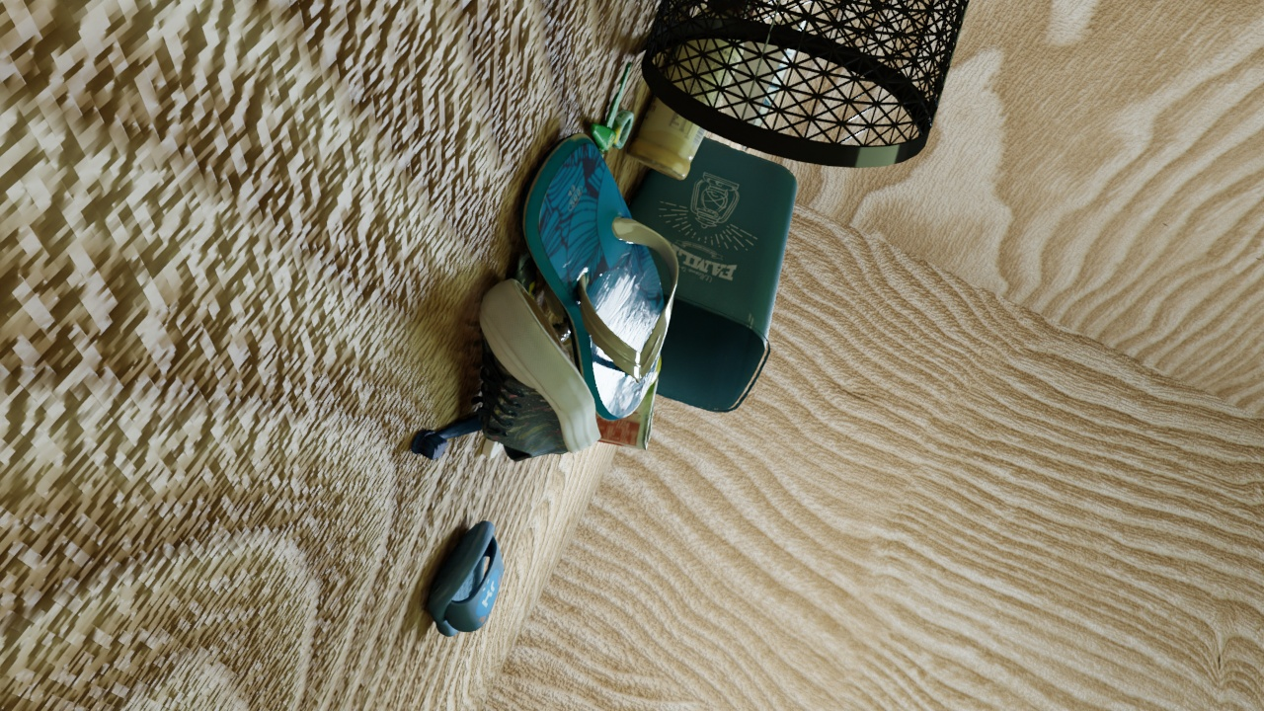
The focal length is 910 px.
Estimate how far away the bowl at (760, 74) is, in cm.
112.4
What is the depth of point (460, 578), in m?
0.903
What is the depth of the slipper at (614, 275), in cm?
66.2
